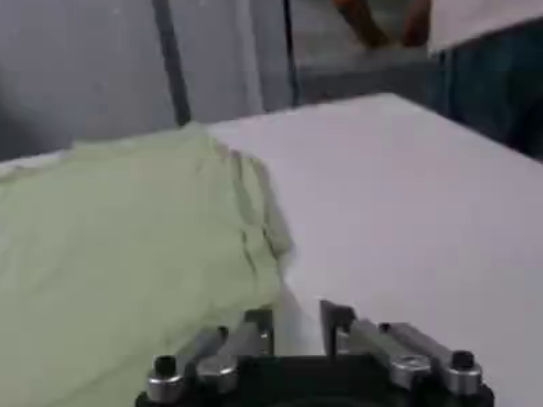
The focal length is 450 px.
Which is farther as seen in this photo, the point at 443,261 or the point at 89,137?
the point at 89,137

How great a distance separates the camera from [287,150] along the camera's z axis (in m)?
0.564

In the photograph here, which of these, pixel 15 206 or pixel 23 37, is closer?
pixel 15 206

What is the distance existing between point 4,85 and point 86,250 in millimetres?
1639

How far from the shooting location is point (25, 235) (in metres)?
0.438

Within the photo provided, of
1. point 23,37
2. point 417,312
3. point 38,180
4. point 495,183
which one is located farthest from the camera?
point 23,37

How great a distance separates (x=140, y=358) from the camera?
0.288 m

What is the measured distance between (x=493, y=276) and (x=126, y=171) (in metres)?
0.418

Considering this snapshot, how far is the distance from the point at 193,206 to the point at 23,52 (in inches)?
62.79

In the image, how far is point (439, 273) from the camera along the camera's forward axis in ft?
1.072

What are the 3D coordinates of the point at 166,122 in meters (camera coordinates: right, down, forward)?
(-0.440, -0.339, 1.934)

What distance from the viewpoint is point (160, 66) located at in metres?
1.838

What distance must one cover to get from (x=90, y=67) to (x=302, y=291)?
1.719 m

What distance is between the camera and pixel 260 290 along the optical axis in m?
0.333

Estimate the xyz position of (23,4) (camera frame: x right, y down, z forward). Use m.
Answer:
(-0.870, -0.699, 1.645)

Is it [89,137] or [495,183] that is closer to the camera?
[495,183]

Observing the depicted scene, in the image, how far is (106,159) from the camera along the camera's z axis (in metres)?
0.596

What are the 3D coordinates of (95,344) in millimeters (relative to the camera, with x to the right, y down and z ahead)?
(-117, 94, 302)

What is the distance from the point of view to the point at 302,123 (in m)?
0.647

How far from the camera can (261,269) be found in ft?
1.159

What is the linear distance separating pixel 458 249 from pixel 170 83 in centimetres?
169.4

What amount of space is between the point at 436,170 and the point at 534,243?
0.150m

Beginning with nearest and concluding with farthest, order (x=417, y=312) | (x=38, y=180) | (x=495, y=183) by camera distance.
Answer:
(x=417, y=312) → (x=495, y=183) → (x=38, y=180)
